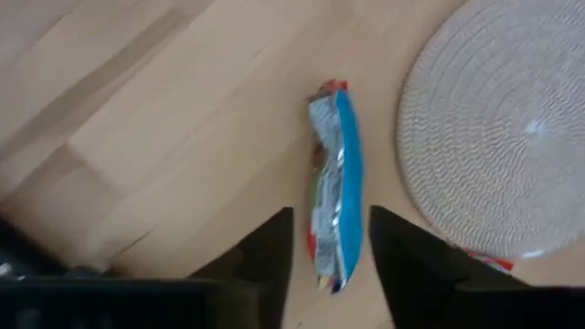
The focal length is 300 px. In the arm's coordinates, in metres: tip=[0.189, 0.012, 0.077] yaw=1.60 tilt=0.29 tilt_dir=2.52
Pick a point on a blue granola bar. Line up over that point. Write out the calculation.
Blue granola bar: at (334, 186)
Where the gripper would land: (284, 177)
Gap right in the picture ~ 0.028 m
Gap up in the picture ~ -0.003 m
Picture right, in the arm's axes = (cos(yaw), sin(yaw)) = (cos(1.60), sin(1.60)) = (-0.029, 1.000)
Picture up, in the arm's axes = (-sin(yaw), cos(yaw)) = (-1.000, -0.029)
Move = gap right * picture right + gap up * picture up = 0.028 * (-0.029, 1.000) + (-0.003) * (-1.000, -0.029) = (0.002, 0.028) m
Target = tip + move = (0.189, 0.012) + (0.002, 0.028) = (0.191, 0.040) m
Distance to move = sqrt(0.002**2 + 0.028**2) = 0.028 m
Lined up before the move (within 0.02 m)? 0.028 >= 0.02, so no
